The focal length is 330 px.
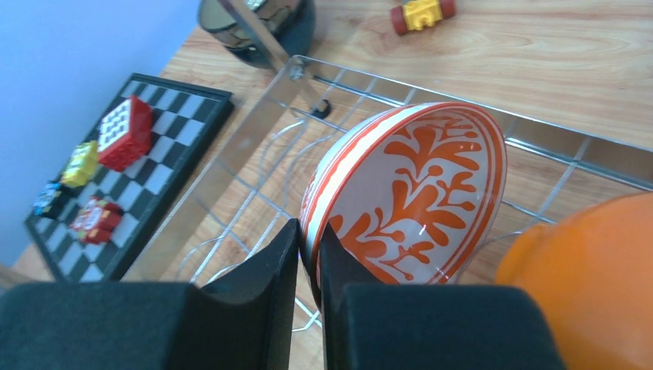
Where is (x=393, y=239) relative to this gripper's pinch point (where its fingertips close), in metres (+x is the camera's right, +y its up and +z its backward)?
(0.046, -0.013, -0.040)

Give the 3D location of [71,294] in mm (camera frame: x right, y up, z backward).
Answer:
(-25, -11, -33)

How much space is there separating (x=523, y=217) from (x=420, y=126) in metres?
0.123

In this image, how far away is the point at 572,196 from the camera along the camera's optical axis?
0.215m

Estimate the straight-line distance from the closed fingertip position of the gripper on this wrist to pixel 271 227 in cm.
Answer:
17.9

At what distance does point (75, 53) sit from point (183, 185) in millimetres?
357

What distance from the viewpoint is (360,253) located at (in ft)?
0.595

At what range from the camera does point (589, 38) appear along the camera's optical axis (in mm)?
257

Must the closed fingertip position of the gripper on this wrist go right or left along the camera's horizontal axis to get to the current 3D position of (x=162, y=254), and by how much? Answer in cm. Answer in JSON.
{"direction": "left", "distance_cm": 13.3}

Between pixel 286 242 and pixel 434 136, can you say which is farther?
pixel 434 136

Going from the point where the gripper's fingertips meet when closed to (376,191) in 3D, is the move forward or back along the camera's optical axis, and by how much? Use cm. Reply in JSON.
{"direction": "forward", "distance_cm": 2.8}

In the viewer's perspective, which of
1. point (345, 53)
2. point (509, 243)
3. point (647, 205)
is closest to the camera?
point (647, 205)

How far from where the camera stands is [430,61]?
32.1 cm

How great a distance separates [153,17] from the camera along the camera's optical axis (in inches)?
24.23

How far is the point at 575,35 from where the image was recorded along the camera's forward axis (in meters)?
0.264

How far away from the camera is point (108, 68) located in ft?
1.935

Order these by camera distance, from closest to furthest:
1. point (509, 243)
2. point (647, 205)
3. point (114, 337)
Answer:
point (114, 337) → point (647, 205) → point (509, 243)

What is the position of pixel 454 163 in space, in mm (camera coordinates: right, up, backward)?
(68, 10, -170)

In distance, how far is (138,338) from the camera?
3.0cm

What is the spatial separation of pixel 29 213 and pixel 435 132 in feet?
2.318

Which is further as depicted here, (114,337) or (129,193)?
(129,193)

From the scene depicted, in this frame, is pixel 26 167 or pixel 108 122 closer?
pixel 108 122

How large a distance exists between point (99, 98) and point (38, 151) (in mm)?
133

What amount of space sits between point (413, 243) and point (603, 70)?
0.201 m

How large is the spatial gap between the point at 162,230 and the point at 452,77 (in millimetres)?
288

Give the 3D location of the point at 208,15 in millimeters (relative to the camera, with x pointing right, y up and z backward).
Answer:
(-129, 188, -369)

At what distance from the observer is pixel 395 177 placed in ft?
0.578
